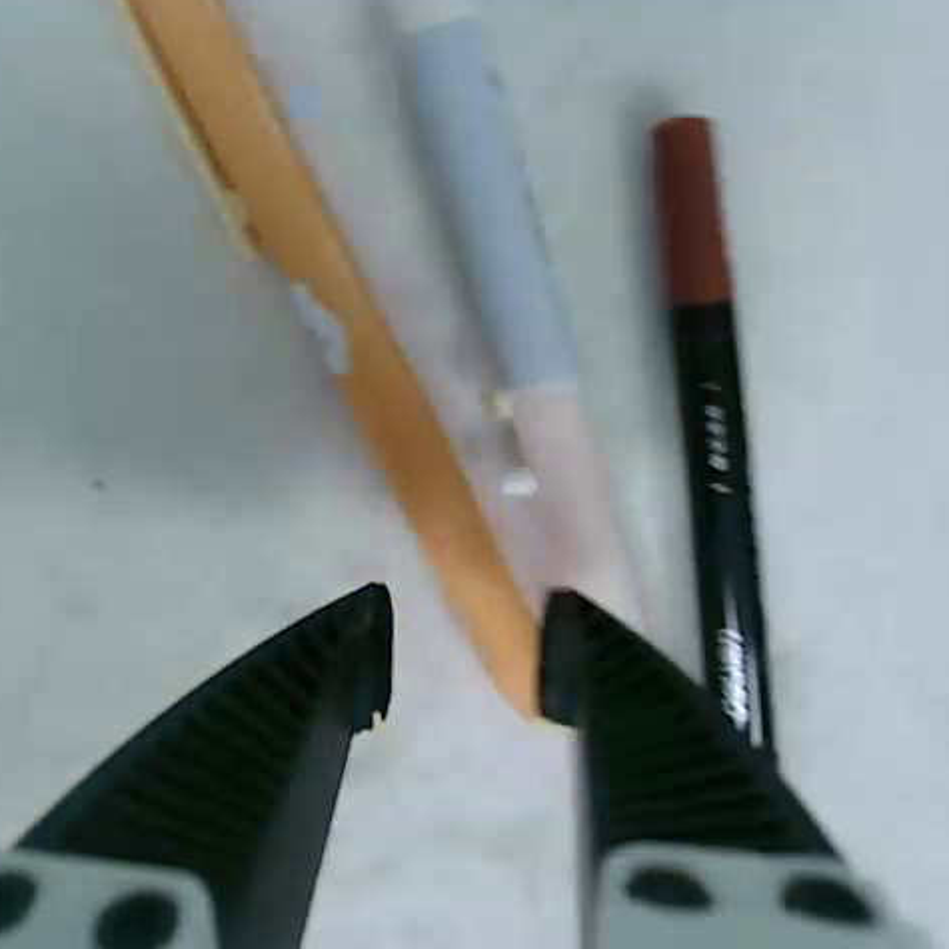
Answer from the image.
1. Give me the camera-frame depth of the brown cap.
14 cm
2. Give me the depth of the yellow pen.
13 cm
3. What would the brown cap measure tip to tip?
3 cm
